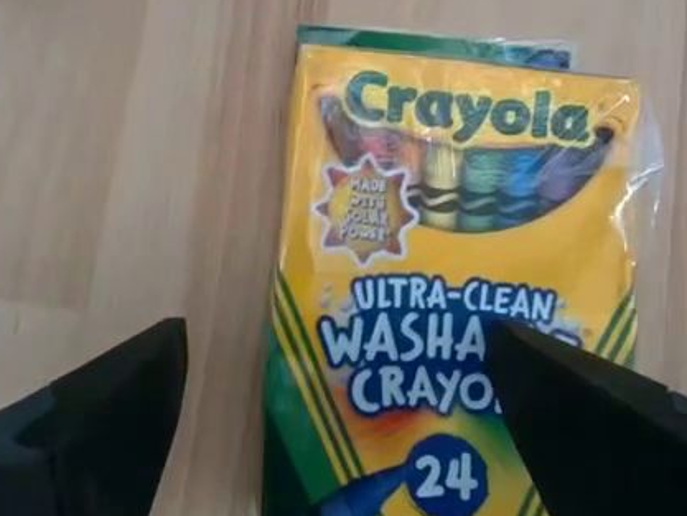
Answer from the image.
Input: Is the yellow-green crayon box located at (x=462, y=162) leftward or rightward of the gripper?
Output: Right
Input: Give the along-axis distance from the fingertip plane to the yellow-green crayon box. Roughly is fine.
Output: About 1 centimetre
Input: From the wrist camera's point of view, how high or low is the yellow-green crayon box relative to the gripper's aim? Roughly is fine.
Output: Up by 4 centimetres
